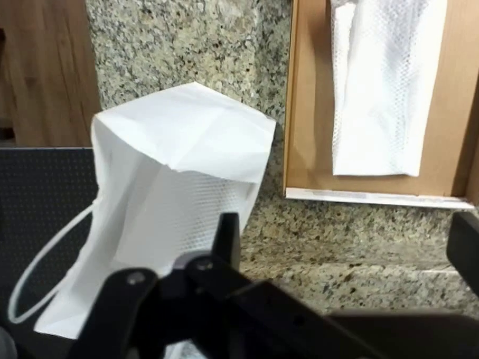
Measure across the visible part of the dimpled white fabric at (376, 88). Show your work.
True size ~ 14.6 cm
Endpoints: (334, 88), (433, 88)
Size in pixels = 433 - 334 = 99 px
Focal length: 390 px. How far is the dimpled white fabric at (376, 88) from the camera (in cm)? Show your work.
Depth = focal length * true size / size in pixels = 390 * 14.6 / 99 = 57.5 cm
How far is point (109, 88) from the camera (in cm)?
61.6
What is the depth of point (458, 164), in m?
0.643
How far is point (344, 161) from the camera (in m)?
0.607
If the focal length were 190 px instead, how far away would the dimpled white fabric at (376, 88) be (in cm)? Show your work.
Depth = focal length * true size / size in pixels = 190 * 14.6 / 99 = 28.0 cm
